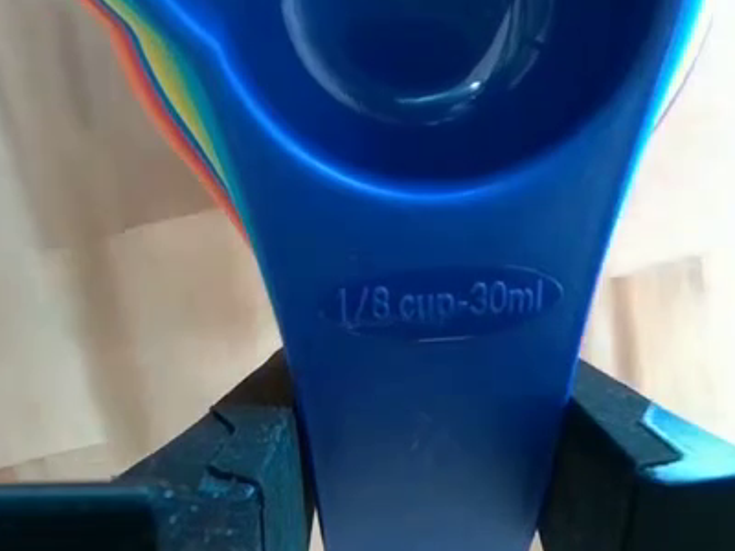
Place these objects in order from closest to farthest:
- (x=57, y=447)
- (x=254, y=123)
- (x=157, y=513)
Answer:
1. (x=157, y=513)
2. (x=254, y=123)
3. (x=57, y=447)

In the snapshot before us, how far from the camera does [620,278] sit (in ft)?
0.509

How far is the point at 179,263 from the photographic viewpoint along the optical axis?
0.140 m

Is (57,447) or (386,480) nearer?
(386,480)

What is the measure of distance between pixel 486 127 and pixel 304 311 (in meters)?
0.030

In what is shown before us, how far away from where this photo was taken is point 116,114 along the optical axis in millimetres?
131

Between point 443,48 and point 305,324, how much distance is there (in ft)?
0.119

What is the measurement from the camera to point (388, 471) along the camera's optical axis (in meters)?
0.080

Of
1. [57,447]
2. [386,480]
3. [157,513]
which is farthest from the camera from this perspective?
[57,447]

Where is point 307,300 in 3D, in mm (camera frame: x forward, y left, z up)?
(68, 7, -3)

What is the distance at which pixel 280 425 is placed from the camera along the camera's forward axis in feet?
0.228

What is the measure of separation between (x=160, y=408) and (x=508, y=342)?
10.6 centimetres

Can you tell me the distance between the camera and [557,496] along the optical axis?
8.0 cm

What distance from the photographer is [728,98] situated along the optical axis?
148mm

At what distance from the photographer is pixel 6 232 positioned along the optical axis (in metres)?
0.134

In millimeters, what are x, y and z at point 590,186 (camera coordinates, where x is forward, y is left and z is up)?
(63, -24, 9)

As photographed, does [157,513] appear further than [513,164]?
No

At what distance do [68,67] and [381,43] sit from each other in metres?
0.091

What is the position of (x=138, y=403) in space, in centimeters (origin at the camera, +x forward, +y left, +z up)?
(14.7, 5.7, -3.2)

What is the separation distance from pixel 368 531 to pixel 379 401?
2.5 cm

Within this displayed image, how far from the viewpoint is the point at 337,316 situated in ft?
0.226

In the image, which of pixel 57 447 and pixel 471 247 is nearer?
pixel 471 247

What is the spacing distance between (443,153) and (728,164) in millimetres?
118
